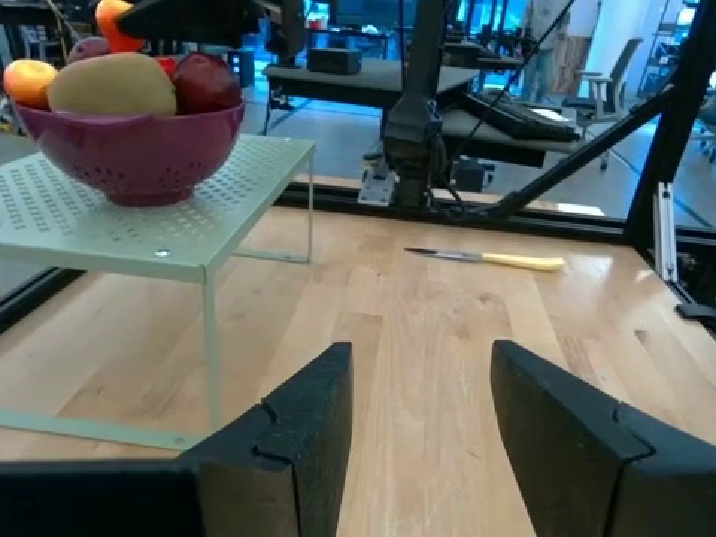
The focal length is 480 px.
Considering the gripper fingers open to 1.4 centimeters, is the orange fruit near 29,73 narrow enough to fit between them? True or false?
false

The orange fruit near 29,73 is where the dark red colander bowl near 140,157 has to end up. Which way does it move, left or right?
left

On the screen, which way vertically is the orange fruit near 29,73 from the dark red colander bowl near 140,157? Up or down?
up

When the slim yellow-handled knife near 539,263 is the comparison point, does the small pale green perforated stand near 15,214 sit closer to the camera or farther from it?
closer

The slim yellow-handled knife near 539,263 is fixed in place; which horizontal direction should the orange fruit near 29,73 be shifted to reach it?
right

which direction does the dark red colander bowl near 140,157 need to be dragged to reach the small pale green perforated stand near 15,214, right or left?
left

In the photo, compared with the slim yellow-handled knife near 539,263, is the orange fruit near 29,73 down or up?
up

